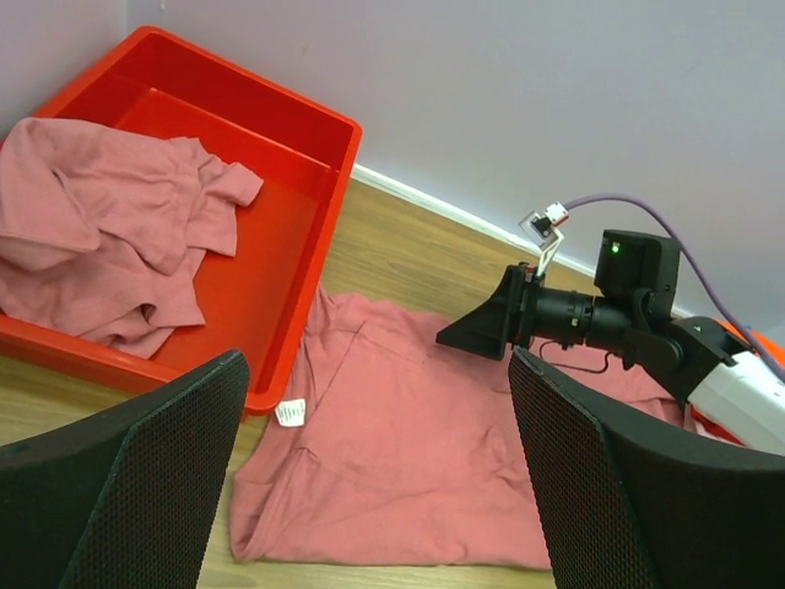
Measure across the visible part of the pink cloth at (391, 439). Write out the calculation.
Physical span ≈ 27.8 cm
Edge pixels: (389, 564), (394, 304)
Apparent span = √((394 - 389)² + (564 - 304)²) = 260 px
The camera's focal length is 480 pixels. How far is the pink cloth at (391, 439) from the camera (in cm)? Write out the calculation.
Distance = focal length × physical span / apparent span = 480 × 27.8 / 260 = 51.3 cm
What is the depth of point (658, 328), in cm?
43.6
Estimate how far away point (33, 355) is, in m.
0.371
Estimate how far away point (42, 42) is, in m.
0.445
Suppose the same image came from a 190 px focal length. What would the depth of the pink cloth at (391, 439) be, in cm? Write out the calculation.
Distance = focal length × physical span / apparent span = 190 × 27.8 / 260 = 20.3 cm
